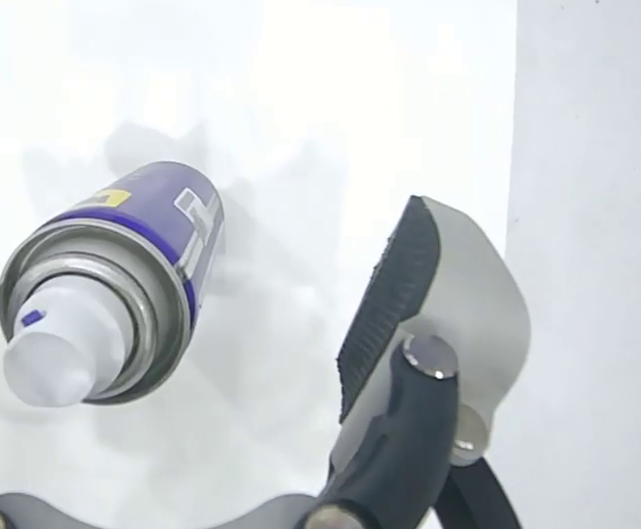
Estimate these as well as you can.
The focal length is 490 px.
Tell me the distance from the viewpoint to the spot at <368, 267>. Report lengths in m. 0.203 m
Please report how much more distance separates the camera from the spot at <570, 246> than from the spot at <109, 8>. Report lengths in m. 0.682 m
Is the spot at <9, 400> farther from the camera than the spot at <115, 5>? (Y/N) Y
